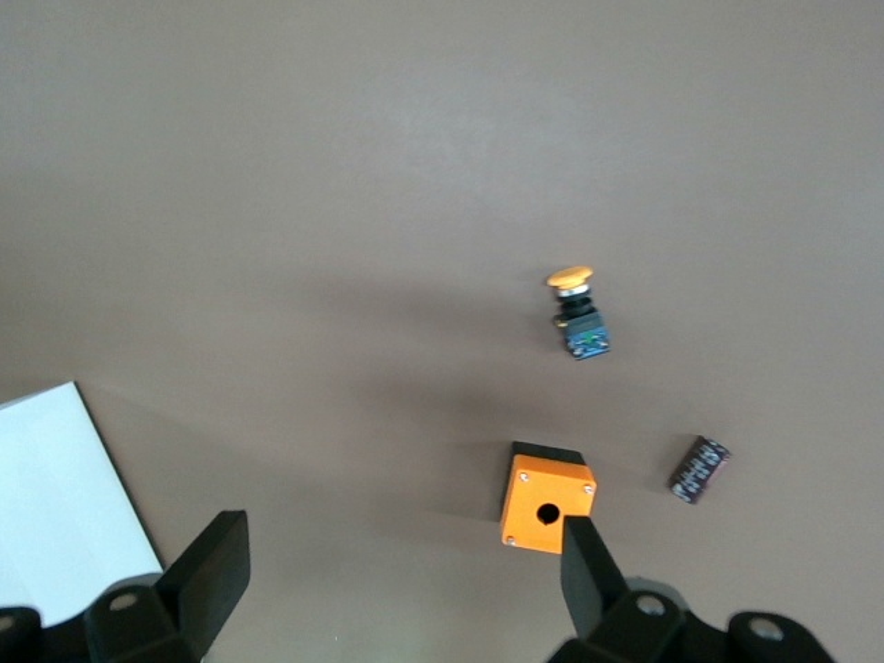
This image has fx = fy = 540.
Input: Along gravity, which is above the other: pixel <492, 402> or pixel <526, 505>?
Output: pixel <526, 505>
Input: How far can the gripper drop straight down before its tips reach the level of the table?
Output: 35.9cm
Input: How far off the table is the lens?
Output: 50.4cm
